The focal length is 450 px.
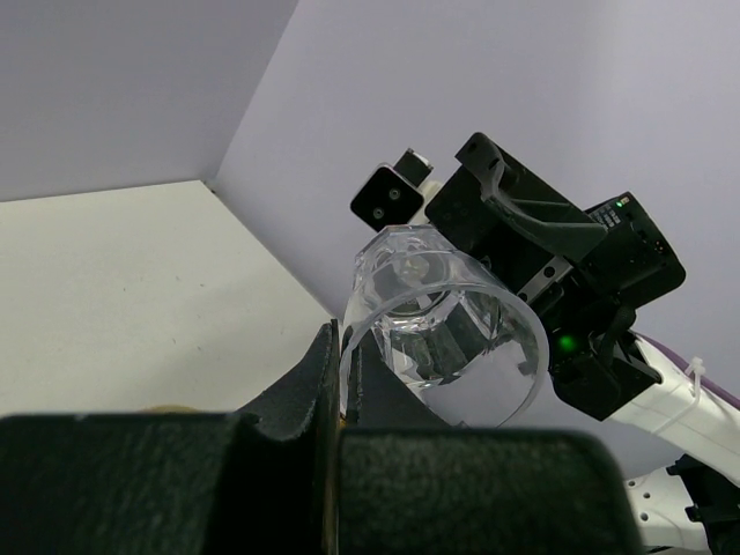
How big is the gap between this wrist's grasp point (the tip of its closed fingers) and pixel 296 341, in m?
0.621

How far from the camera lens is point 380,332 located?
7.35 inches

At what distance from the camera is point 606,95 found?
23.83 inches

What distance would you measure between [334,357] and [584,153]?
64.1cm

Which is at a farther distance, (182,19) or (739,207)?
(182,19)

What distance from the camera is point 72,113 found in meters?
0.602

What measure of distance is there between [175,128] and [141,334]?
14.58 inches

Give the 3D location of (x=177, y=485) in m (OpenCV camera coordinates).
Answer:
(-0.013, 0.014, 0.031)

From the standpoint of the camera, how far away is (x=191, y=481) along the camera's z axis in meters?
0.031

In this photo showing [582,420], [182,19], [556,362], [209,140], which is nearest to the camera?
[556,362]

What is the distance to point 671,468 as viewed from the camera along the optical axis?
1.525 feet

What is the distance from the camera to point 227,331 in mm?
686

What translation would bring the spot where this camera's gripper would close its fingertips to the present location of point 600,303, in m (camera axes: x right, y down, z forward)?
(0.165, -0.002, 0.158)

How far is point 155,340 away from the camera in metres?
0.606

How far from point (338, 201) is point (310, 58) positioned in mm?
252

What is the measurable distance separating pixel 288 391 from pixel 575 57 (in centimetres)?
68.2

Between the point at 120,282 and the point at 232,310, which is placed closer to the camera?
the point at 120,282

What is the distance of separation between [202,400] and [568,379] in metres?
0.450

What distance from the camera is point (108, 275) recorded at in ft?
2.076

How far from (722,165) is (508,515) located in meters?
0.716

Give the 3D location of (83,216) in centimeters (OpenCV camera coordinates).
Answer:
(-43.2, -9.7, 68.1)

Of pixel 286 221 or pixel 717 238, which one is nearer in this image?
pixel 717 238

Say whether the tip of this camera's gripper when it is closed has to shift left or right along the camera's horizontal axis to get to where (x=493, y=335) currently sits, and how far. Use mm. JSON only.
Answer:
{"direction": "right", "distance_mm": 53}

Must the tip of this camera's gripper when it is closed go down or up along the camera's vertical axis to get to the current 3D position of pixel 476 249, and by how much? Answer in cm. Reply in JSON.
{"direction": "up", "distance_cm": 3.7}

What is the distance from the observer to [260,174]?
0.901m

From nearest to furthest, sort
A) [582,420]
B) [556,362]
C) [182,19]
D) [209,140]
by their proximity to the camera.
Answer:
1. [556,362]
2. [182,19]
3. [582,420]
4. [209,140]

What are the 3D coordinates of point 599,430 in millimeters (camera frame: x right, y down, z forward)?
(378, 245, 733)
